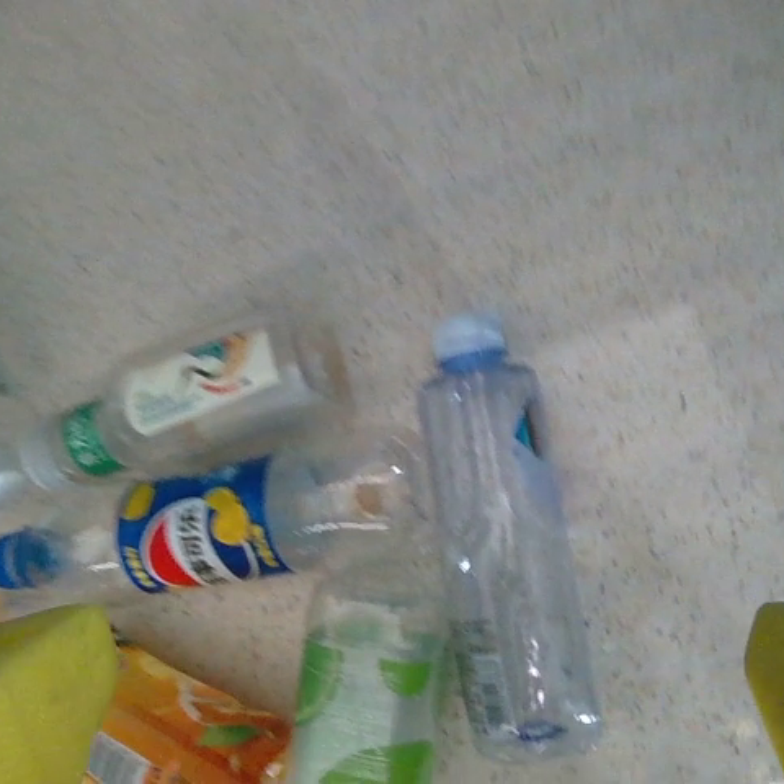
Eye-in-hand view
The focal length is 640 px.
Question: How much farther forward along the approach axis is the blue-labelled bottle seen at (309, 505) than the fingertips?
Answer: That'd be 15.6 centimeters.

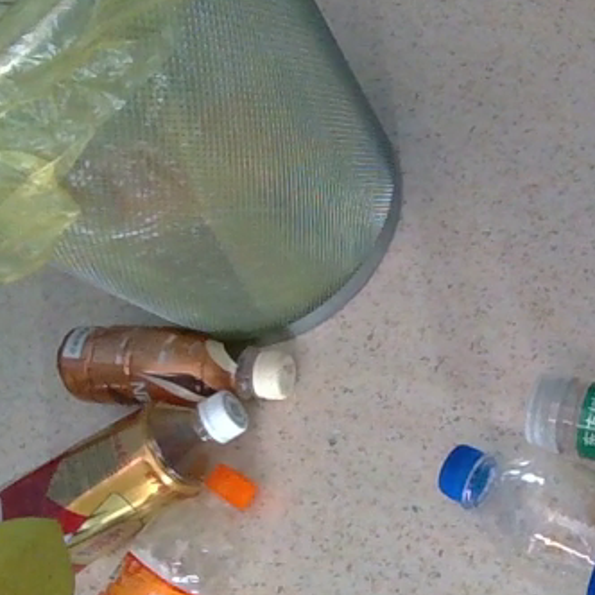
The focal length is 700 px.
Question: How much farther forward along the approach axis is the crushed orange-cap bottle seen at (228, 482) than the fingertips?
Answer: That'd be 26.5 centimeters.

